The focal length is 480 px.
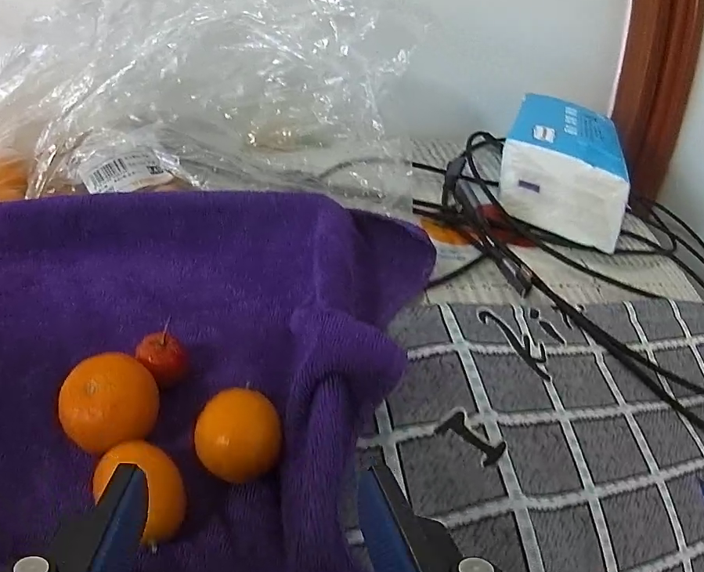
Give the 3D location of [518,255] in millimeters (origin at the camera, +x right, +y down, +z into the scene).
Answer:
(103, -20, 285)

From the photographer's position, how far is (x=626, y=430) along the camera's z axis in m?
0.196

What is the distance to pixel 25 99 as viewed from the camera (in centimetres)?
28.5

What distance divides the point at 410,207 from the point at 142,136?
16.9 cm

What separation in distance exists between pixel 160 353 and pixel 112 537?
11.4 cm

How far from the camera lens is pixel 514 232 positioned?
0.304 meters

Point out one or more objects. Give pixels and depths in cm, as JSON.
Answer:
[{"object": "grey checked cover", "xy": [597, 447], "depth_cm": 18.6}, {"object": "purple towel", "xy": [56, 290], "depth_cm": 22.6}, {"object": "small red fruit", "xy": [164, 356], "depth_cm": 17.9}, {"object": "tissue pack", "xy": [565, 180], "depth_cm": 28.5}]

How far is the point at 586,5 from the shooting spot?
0.359 m

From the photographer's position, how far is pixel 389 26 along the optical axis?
291 mm

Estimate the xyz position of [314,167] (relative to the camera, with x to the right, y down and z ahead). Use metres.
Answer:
(-0.022, -0.077, 0.307)

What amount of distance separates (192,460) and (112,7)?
0.316 meters

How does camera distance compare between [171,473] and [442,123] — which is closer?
[171,473]

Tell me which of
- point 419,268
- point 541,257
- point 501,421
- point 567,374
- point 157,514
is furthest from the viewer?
point 541,257

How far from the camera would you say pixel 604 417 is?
7.88 inches

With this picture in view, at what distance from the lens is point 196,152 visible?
0.275 metres

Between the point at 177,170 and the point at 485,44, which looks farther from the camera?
the point at 485,44

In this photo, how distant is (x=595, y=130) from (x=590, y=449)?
9.63 inches

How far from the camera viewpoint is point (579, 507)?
16.4cm
